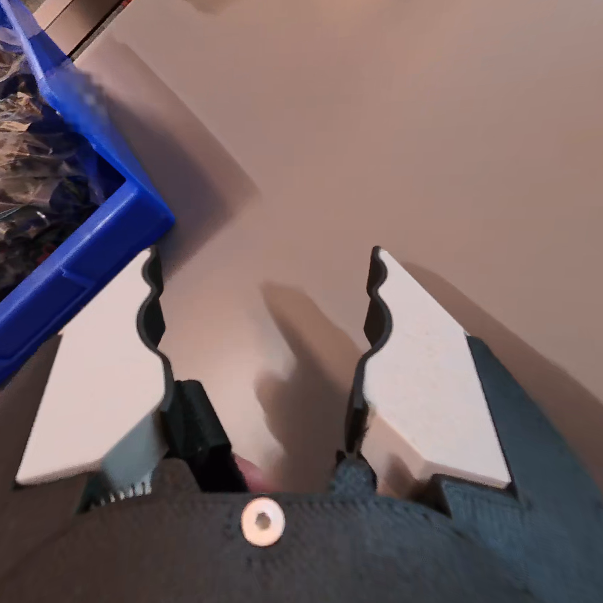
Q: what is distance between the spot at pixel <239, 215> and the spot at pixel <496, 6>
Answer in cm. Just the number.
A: 17.9
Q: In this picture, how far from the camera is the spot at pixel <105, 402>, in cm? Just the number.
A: 6.8
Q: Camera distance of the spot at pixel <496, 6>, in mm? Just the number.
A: 189
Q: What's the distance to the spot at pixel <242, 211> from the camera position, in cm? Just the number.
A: 20.6
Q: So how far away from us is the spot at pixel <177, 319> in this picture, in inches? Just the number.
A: 7.9
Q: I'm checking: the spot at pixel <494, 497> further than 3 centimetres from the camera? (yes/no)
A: Yes
